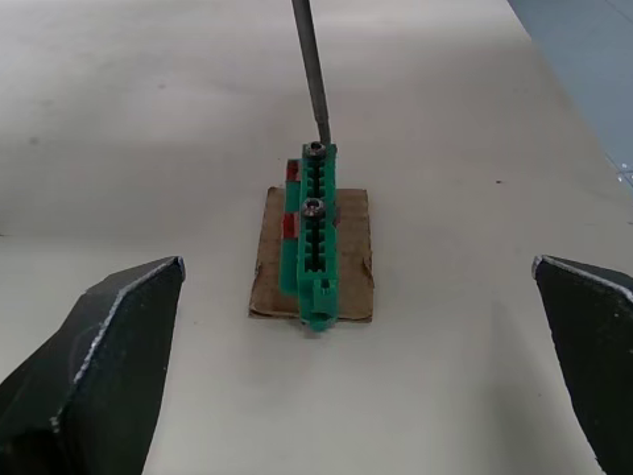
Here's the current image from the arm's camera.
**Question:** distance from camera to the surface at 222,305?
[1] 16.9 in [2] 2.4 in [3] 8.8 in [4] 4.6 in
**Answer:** [4]

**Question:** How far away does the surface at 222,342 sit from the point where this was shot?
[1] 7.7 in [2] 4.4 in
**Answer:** [2]

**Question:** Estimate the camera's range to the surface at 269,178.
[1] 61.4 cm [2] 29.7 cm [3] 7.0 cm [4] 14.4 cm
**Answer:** [4]

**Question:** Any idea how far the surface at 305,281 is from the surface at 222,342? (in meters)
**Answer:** 0.023 m

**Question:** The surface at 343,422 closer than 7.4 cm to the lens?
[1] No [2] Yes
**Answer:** [1]

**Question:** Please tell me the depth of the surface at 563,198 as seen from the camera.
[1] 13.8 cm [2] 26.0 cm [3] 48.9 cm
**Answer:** [1]

